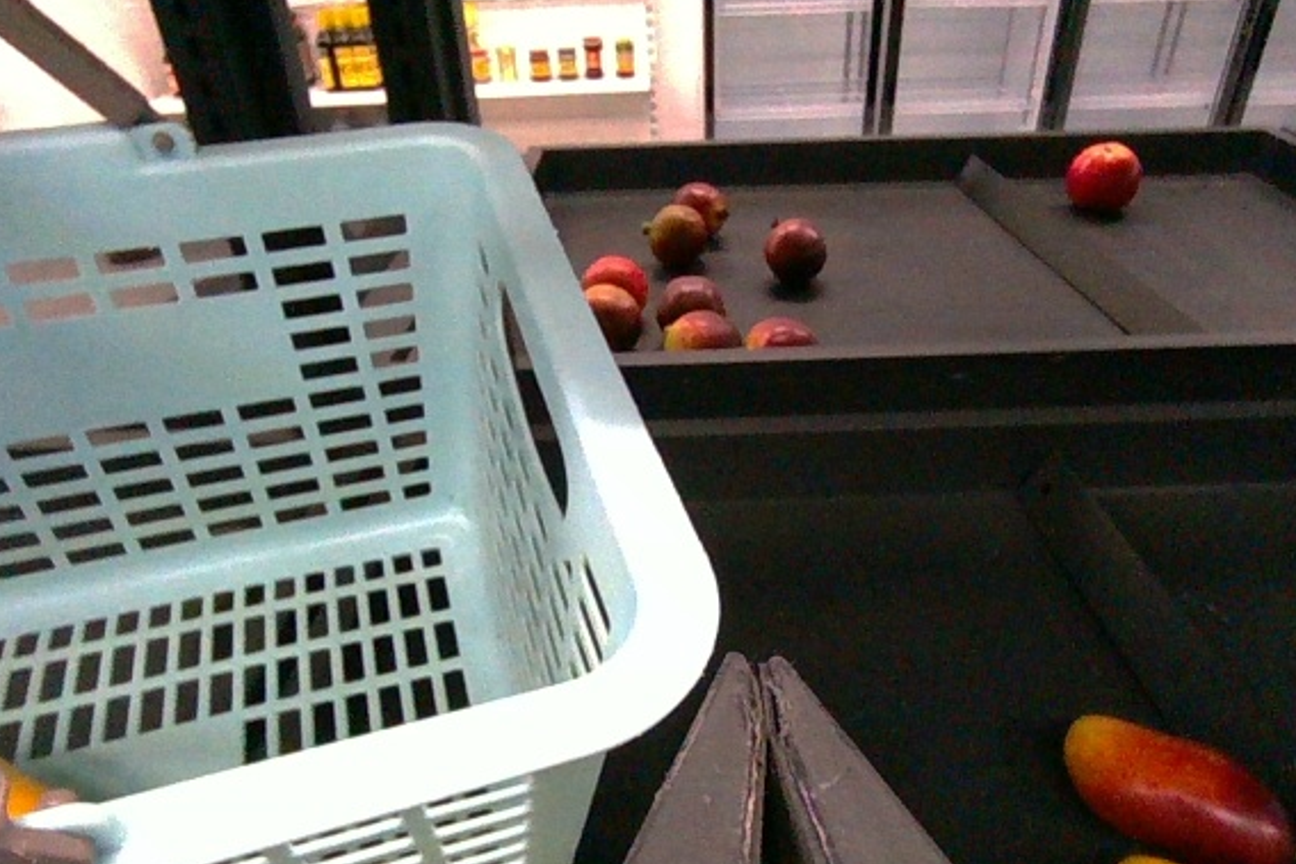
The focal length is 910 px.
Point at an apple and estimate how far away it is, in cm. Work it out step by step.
Pixel: (1103, 178)
Edges: (1066, 177), (1141, 177)
Size in pixels = 1141 - 1066 = 75 px
Physical size ≈ 10.3 cm
Distance = focal length × physical size / size in pixels = 910 × 10.3 / 75 = 125.0 cm
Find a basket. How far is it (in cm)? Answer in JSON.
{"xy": [293, 605], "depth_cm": 43.1}
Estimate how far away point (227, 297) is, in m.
0.365
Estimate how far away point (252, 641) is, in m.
0.420
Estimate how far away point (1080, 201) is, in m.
1.346
